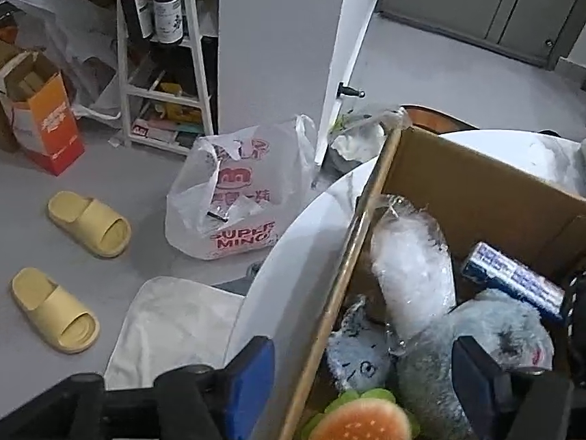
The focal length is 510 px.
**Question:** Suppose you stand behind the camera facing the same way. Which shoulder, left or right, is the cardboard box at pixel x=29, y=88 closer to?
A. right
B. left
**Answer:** B. left

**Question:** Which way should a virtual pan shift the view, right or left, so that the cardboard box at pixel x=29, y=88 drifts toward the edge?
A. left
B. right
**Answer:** B. right

